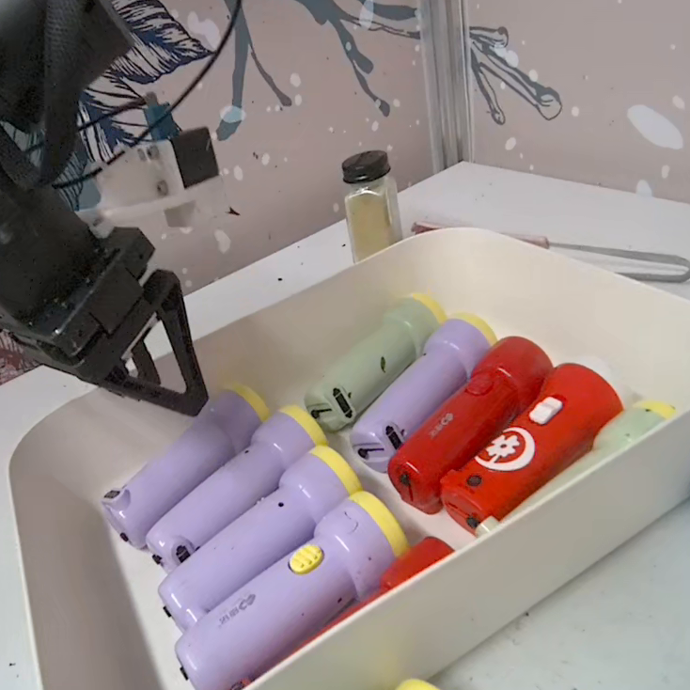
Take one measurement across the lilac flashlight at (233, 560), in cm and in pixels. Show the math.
Actual span: about 11.9 cm
Endpoints: (172, 617), (344, 461)
Span in the image = sqrt((344 - 172)^2 + (617 - 461)^2) = 232 px
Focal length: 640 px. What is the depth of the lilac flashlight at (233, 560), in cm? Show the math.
Distance from the camera = focal length * actual span / span in the image = 640 * 11.9 / 232 = 32.8 cm
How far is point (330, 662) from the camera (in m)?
0.24
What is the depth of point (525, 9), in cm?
69.6
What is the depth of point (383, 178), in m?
0.57
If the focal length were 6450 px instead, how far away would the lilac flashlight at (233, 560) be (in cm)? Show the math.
Distance from the camera = focal length * actual span / span in the image = 6450 * 11.9 / 232 = 330.8 cm
